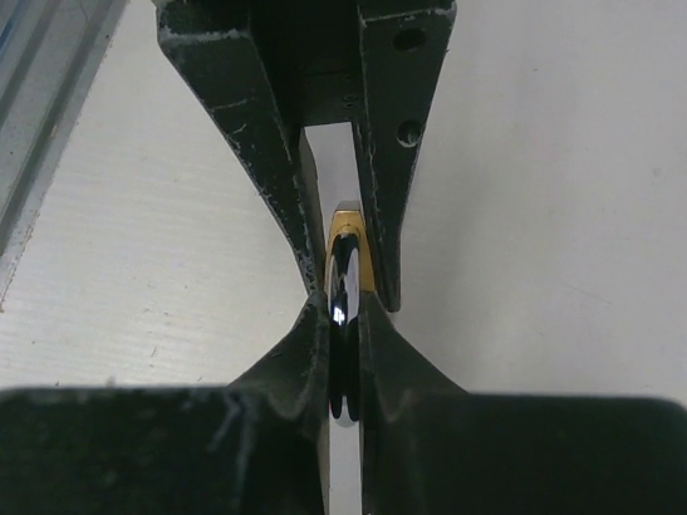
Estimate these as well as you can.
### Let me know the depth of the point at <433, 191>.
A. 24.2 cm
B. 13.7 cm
A

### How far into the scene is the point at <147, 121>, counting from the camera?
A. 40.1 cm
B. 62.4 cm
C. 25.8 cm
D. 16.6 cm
C

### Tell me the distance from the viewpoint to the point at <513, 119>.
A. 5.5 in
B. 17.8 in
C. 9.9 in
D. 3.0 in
C

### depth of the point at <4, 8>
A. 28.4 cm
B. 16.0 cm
A

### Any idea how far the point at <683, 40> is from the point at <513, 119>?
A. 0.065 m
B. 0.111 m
B

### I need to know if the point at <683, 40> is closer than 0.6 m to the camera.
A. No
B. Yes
B

